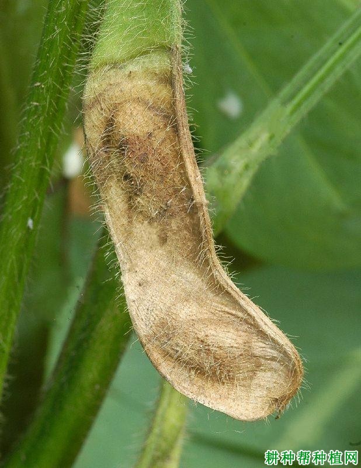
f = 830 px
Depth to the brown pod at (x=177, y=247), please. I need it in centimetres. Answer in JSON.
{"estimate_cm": 8.0}
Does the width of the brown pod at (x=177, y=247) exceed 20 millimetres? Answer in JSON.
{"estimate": false}
